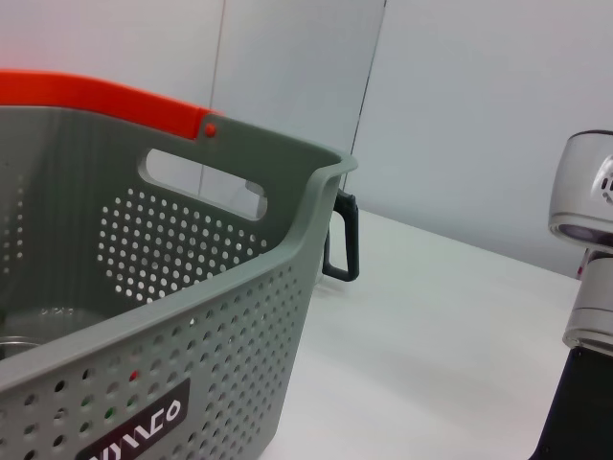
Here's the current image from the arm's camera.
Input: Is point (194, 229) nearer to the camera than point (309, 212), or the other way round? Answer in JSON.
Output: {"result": "point (309, 212)"}
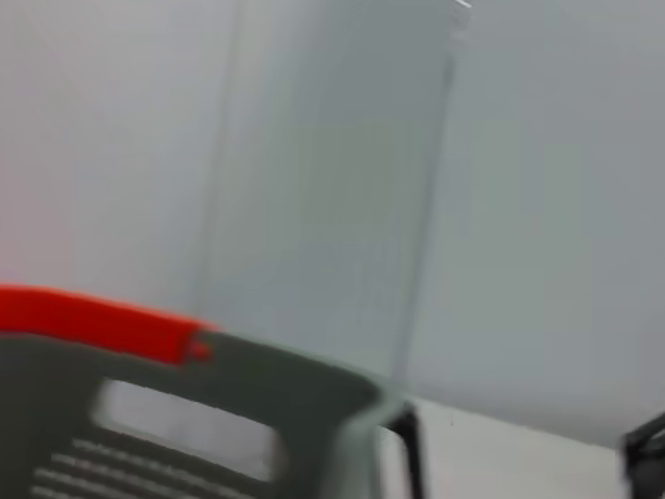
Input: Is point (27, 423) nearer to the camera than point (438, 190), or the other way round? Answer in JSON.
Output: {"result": "point (27, 423)"}
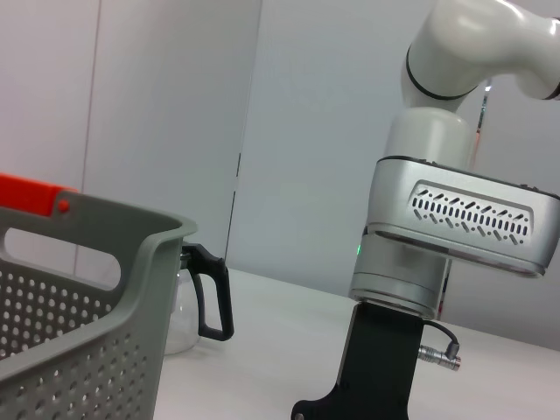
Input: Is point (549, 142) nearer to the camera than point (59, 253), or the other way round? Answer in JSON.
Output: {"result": "point (59, 253)"}
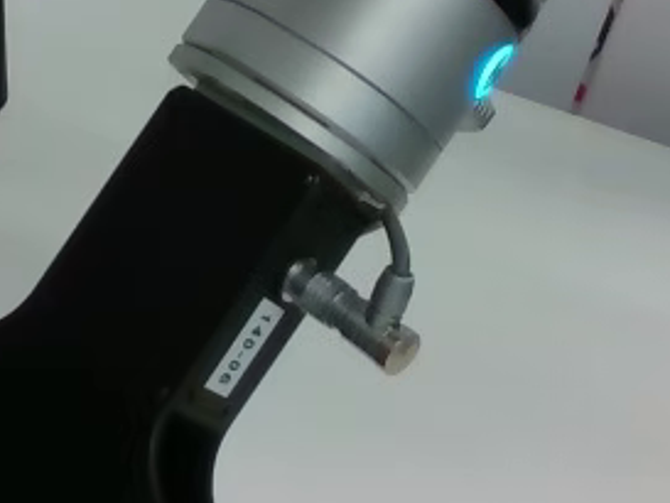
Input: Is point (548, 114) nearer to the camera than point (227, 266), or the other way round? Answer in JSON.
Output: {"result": "point (227, 266)"}
